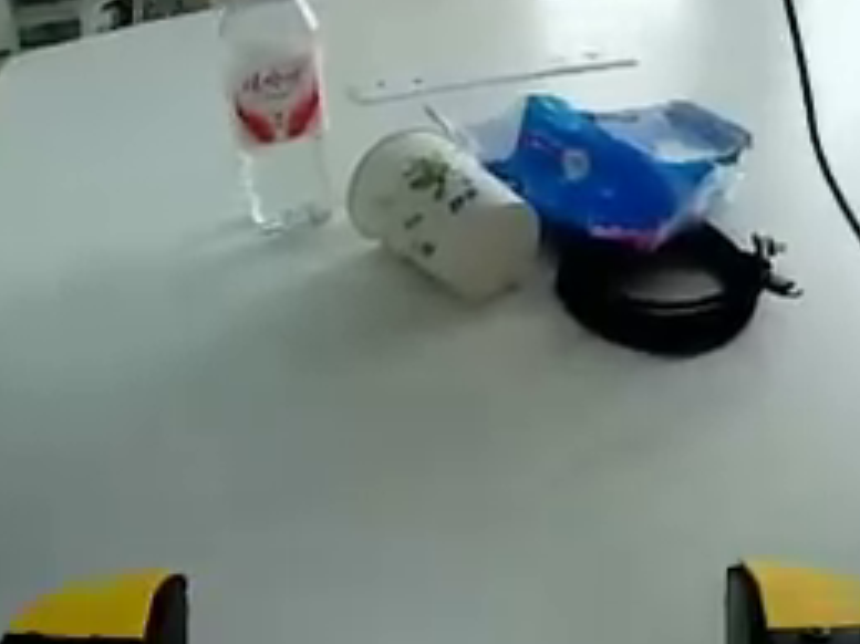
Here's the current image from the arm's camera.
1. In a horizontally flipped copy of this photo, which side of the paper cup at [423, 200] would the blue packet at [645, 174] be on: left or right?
Left.
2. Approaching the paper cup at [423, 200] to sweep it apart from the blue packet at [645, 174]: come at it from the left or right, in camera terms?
Right.
